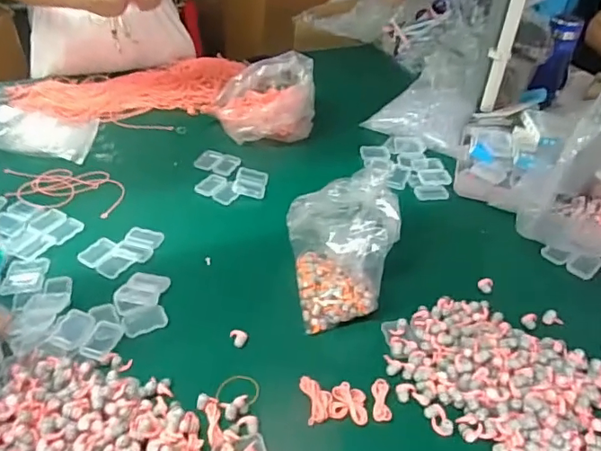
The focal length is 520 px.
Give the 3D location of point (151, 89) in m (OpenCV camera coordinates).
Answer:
(-0.340, -0.310, 1.165)

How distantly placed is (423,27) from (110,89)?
0.849 meters

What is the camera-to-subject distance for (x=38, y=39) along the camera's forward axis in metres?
1.180

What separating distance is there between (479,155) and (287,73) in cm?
43.8

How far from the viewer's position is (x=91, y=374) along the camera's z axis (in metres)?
0.595

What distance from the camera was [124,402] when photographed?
0.557 m

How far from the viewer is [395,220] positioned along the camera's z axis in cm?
68.5

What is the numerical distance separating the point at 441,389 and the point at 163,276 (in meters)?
0.401

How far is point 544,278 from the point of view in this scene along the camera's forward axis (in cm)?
79.9

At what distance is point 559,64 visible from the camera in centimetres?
129.3

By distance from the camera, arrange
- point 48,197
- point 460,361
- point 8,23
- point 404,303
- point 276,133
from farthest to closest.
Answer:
1. point 8,23
2. point 276,133
3. point 48,197
4. point 404,303
5. point 460,361

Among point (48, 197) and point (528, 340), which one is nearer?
point (528, 340)

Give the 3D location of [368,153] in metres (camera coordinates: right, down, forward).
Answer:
(0.134, -0.143, 1.033)

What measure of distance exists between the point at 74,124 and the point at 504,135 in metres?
0.828

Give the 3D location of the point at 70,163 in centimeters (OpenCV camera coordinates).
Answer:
(-42.3, -11.3, 93.4)

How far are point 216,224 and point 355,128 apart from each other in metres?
0.427

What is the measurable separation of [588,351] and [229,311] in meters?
0.468

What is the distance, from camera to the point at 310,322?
68.1 cm

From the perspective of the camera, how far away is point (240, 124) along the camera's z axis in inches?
40.63

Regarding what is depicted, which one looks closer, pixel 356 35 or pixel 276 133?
pixel 276 133

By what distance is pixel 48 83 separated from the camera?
3.704 feet

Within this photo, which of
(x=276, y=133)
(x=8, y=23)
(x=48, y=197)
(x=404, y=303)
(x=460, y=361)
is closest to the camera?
(x=460, y=361)

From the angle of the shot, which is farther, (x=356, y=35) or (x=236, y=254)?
(x=356, y=35)
